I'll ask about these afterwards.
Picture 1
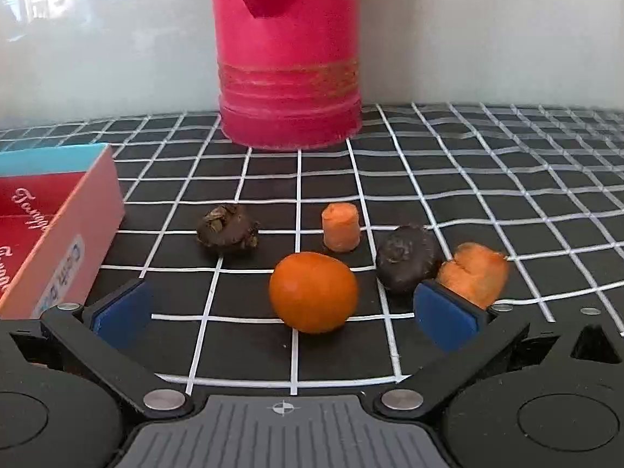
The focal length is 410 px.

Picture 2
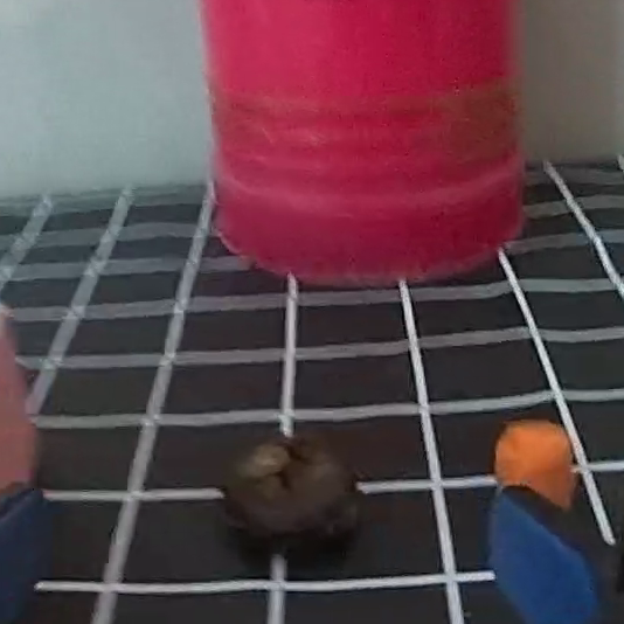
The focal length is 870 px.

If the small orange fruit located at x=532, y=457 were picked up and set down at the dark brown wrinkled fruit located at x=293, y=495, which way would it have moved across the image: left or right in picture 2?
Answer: Left
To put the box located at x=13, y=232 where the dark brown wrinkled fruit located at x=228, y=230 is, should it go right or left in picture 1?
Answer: Right
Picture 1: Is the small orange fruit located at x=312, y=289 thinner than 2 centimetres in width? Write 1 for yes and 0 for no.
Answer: 0
